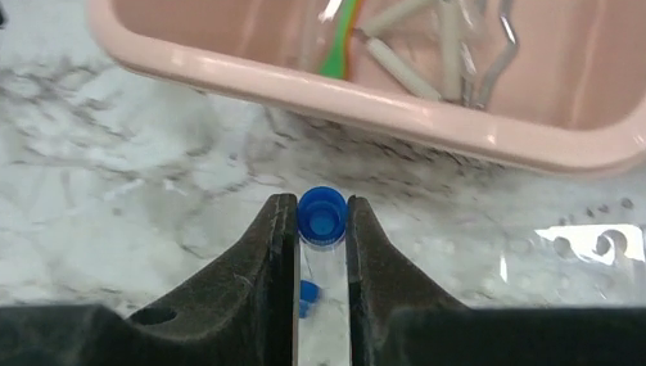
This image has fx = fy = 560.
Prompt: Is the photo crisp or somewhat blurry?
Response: Somewhat blurry

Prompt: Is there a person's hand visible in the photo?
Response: No

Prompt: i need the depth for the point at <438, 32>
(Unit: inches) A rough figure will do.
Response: About 11 inches.

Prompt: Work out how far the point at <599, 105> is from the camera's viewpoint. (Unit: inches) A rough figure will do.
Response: About 9 inches.

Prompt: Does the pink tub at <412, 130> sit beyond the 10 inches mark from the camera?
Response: No.

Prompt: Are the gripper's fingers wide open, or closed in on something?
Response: Closed in on something

